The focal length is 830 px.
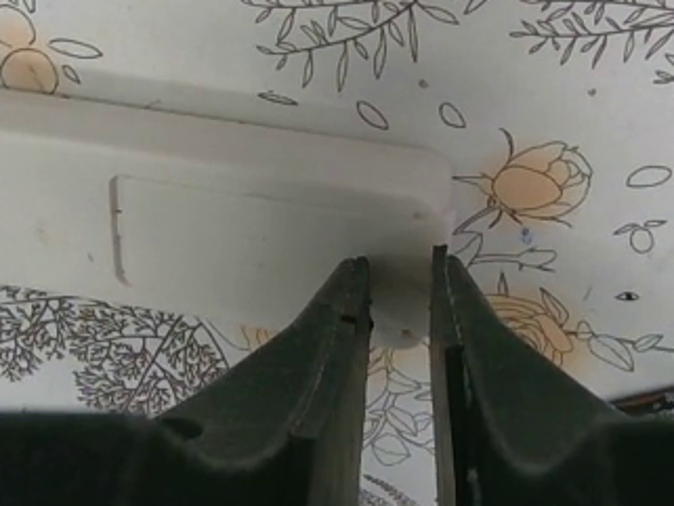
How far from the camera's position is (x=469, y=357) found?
97 mm

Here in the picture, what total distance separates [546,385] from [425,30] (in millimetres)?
81

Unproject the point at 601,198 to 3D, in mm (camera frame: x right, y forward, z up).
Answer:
(52, 158, 11)

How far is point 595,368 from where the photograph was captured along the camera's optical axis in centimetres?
17.8

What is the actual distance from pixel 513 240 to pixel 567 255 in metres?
0.011

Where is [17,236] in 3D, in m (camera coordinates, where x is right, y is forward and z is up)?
(-0.061, 0.165, 0.004)

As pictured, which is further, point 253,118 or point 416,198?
point 253,118

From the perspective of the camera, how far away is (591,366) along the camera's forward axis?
17.8 centimetres

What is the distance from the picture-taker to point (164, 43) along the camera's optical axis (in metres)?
0.161

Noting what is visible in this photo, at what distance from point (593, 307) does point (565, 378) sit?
8.4 cm

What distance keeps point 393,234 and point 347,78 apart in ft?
0.105

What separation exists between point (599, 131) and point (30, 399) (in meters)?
0.154

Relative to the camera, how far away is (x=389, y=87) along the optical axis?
0.155 meters

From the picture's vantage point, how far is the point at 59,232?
16.3cm

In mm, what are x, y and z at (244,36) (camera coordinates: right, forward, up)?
(-18, 156, 41)

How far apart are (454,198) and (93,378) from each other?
0.103 m

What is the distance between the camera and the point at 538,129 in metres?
0.153

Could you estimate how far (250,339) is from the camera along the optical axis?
0.635 ft

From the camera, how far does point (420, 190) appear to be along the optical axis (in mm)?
147
